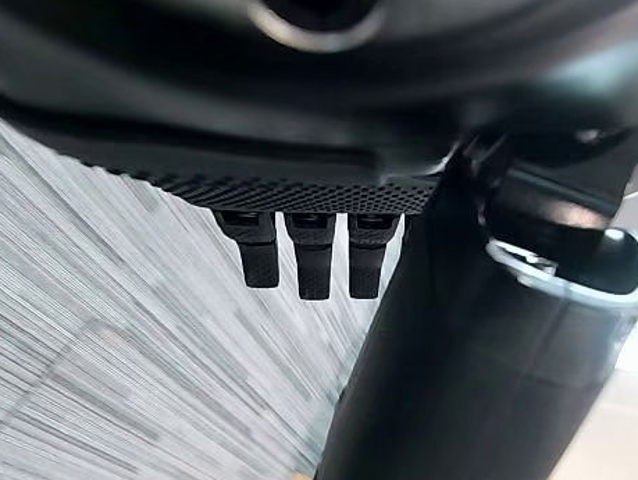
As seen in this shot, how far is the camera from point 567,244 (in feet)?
0.21

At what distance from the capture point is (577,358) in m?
0.06

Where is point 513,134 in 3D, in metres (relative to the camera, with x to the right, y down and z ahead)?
(0.029, -0.016, 0.063)

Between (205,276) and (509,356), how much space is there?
31.37 inches

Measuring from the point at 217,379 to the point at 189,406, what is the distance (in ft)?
0.24

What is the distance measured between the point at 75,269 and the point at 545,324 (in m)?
0.68

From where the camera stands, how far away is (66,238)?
61.2 cm

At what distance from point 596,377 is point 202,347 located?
825 mm

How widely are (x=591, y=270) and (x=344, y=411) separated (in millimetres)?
50

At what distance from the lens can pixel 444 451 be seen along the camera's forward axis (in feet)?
0.20

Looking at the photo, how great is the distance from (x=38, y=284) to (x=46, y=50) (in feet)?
2.07

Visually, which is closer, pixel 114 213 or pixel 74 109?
pixel 74 109

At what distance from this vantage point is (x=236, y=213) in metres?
0.15

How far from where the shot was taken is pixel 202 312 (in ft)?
2.65

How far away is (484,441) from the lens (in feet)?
0.20

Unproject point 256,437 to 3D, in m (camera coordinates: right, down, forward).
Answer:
(-0.147, 0.461, 0.951)

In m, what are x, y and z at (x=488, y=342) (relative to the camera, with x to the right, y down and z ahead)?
(0.024, 0.015, 0.057)

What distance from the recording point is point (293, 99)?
0.06 meters

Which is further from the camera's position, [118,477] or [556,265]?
[118,477]

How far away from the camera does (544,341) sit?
0.06m
